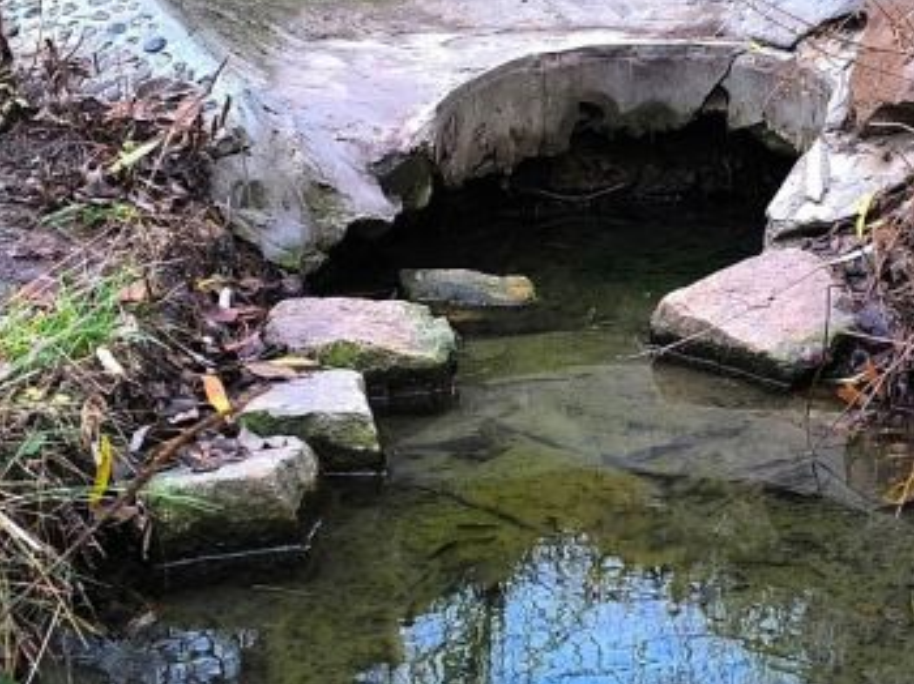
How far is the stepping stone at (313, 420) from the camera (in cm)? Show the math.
Endpoints: (237, 420), (375, 420)
Real size ≈ 35.0 cm
Size in pixels = 375 − 237 = 138 px
Focal length ≈ 1680 px
Depth = focal length × real size / size in pixels = 1680 × 35.0 / 138 = 426.1 cm
